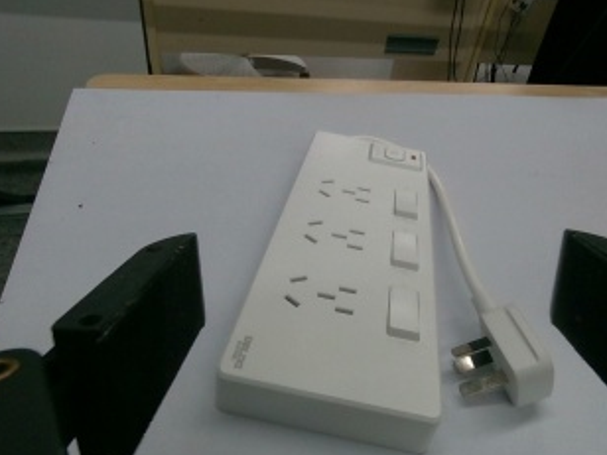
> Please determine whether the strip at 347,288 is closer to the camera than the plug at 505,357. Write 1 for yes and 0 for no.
0
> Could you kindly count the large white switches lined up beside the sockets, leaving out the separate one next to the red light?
There are three large white switches beside the sockets.
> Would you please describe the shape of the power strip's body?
It is a long, flat rectangular block.
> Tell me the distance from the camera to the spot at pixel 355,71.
About 214.3 cm
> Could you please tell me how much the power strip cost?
Sorry, the photo can't show that.
